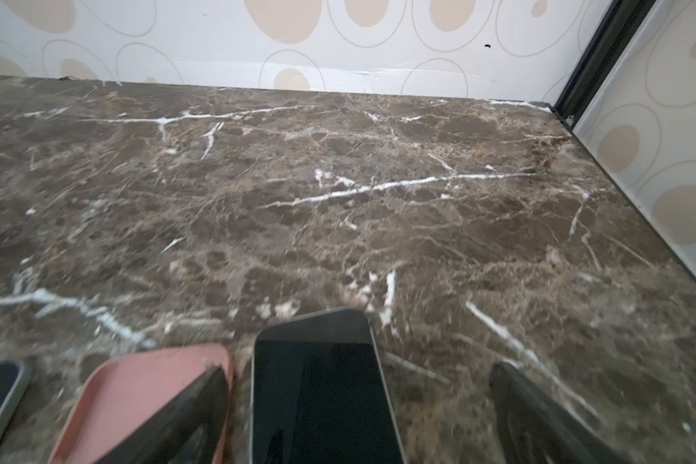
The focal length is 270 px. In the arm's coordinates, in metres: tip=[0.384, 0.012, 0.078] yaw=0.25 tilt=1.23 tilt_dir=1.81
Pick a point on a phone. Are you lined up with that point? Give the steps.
Phone: at (323, 421)
Where the gripper would land if lowered straight down: (356, 419)
Error right in the picture ≈ -0.017 m
Error up in the picture ≈ -0.001 m
Picture right, in the arm's axes = (cos(yaw), sin(yaw)) = (cos(0.25), sin(0.25)) = (0.969, 0.247)
Picture up, in the arm's axes = (-sin(yaw), cos(yaw)) = (-0.247, 0.969)
Move = error right · picture right + error up · picture up = -0.017 · (0.969, 0.247) + (-0.001) · (-0.247, 0.969) = (-0.016, -0.005) m
New position = tip + move = (0.384, 0.012) + (-0.016, -0.005) = (0.368, 0.007) m
Distance to move = √((-0.016)² + (-0.005)²) = 0.017 m
Lined up (within 0.02 m)? 0.017 < 0.02, so yes
